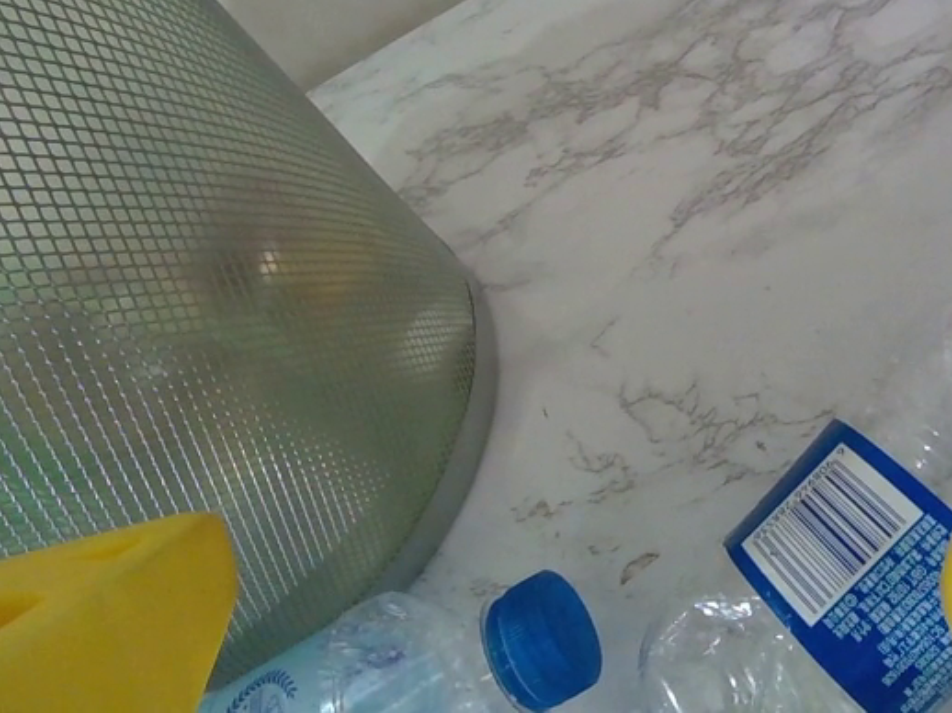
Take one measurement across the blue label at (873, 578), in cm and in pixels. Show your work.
True span ≈ 4.0 cm
Edges: (809, 651), (941, 503)
Span in pixels = √((941 - 809)² + (651 - 503)²) = 198 px
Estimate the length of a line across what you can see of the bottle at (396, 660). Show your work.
True span ≈ 10.7 cm
Edges: (234, 682), (596, 633)
Span in pixels = √((596 - 234)² + (682 - 633)²) = 365 px
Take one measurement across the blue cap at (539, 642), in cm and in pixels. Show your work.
True span ≈ 3.0 cm
Edges: (492, 666), (590, 617)
Span in pixels = √((590 - 492)² + (666 - 617)²) = 110 px
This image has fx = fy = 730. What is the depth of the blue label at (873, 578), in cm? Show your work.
Depth = focal length · true span / span in pixels = 730 · 4.0 / 198 = 14.7 cm
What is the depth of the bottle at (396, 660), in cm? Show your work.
Depth = focal length · true span / span in pixels = 730 · 10.7 / 365 = 21.4 cm
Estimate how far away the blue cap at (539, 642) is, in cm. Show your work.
Depth = focal length · true span / span in pixels = 730 · 3.0 / 110 = 19.9 cm
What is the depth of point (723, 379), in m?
0.248
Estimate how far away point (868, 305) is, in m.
0.238
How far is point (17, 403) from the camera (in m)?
0.156
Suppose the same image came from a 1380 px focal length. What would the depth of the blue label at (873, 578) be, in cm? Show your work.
Depth = focal length · true span / span in pixels = 1380 · 4.0 / 198 = 27.9 cm
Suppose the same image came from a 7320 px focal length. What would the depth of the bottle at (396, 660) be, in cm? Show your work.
Depth = focal length · true span / span in pixels = 7320 · 10.7 / 365 = 214.6 cm
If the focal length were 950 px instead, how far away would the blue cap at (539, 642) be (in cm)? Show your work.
Depth = focal length · true span / span in pixels = 950 · 3.0 / 110 = 25.9 cm
